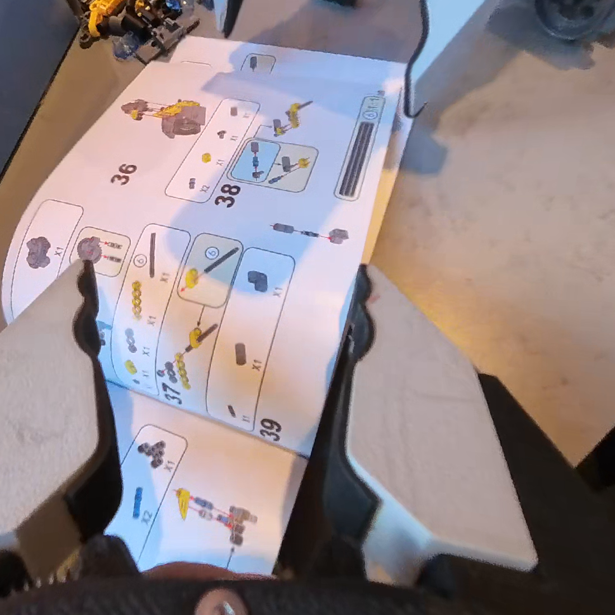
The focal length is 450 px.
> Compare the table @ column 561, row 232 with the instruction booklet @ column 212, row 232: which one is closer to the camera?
the instruction booklet
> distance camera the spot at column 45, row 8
approx. 20.7 cm
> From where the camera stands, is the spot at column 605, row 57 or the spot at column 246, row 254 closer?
the spot at column 246, row 254
